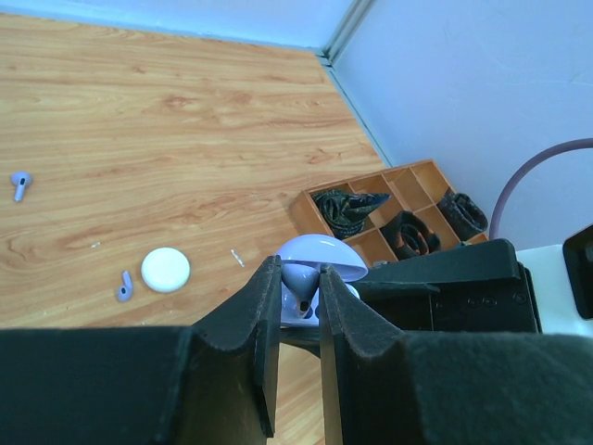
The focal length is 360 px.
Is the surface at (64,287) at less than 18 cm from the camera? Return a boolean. false
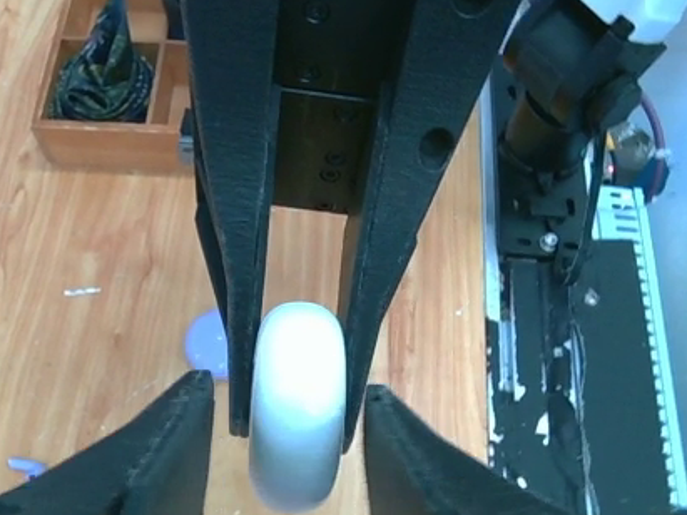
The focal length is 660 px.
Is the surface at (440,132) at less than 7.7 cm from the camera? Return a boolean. false
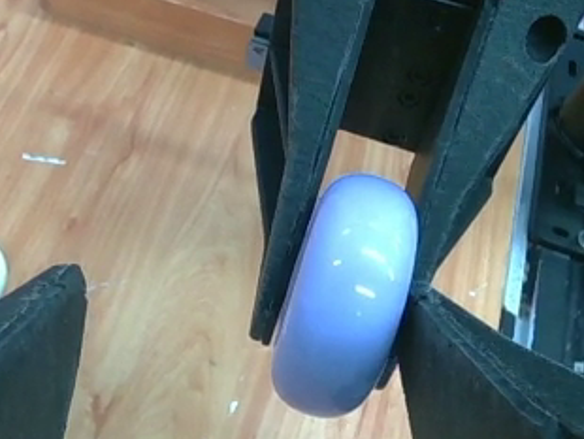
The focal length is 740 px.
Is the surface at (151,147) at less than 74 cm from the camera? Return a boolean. true
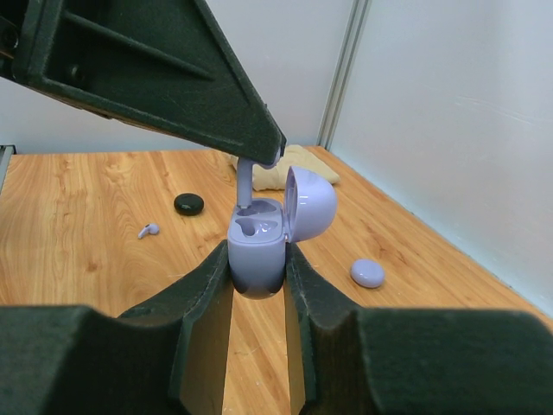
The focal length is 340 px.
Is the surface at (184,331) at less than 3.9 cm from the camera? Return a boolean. false
